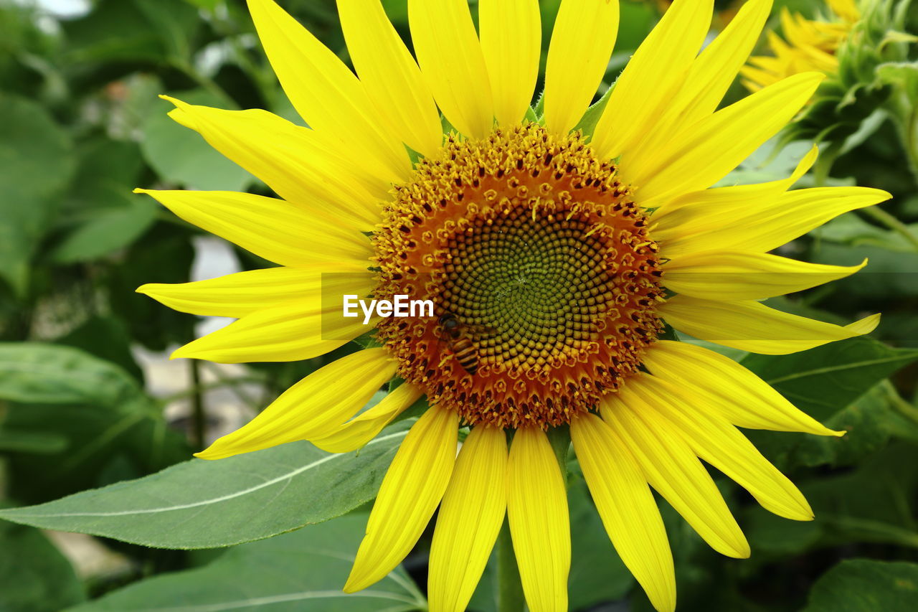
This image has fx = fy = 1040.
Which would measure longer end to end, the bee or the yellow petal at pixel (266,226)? yellow petal
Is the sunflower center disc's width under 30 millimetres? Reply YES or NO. NO
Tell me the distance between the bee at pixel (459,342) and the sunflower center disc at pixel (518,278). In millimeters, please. 20
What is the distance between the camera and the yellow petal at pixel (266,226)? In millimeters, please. 208
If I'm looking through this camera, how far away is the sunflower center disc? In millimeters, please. 227
